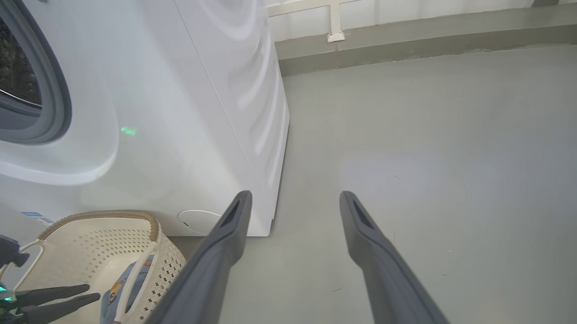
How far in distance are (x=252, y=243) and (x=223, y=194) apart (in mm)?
168

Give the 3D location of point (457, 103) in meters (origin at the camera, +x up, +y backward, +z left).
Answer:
(0.161, -0.631, -0.473)

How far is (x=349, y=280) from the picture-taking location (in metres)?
0.37

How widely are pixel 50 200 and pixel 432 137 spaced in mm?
837

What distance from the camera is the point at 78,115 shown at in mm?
267

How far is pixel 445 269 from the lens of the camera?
35.2 centimetres

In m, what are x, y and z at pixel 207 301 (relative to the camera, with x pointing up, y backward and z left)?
(-0.036, -0.056, 0.021)

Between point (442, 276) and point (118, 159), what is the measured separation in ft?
1.66

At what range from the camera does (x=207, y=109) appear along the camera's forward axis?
0.806ft

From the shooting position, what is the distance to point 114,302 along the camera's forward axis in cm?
31.0

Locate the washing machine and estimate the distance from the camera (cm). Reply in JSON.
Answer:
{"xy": [180, 112], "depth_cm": 22.7}

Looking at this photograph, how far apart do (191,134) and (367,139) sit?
47.3cm

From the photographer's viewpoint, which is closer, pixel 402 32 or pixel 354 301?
pixel 354 301

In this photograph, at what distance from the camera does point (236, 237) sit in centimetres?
8.0

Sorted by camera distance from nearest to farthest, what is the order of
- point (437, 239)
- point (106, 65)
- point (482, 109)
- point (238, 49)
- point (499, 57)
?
point (106, 65)
point (238, 49)
point (437, 239)
point (482, 109)
point (499, 57)

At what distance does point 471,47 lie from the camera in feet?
2.65

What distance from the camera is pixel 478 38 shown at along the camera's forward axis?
787 mm

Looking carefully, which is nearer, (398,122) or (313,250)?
(313,250)
